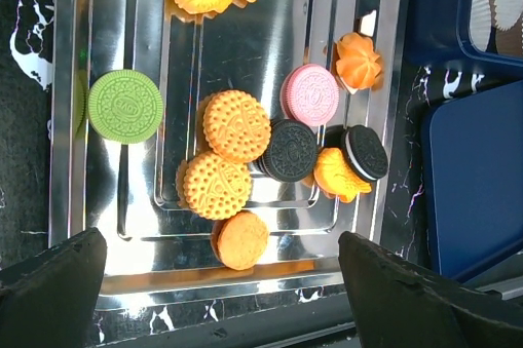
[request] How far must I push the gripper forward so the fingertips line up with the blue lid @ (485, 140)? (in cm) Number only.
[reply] 21.4
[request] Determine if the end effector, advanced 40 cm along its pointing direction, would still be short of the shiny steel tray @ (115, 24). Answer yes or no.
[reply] no
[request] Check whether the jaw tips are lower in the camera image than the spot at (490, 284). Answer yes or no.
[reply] no
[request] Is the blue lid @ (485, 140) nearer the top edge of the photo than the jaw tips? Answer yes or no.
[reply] yes
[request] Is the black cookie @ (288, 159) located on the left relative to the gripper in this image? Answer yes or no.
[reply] no
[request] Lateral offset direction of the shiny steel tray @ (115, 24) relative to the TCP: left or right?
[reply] left
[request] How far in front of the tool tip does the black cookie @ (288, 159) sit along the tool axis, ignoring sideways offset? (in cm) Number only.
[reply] 11.7
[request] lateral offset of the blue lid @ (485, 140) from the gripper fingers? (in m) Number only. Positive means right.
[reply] 0.259
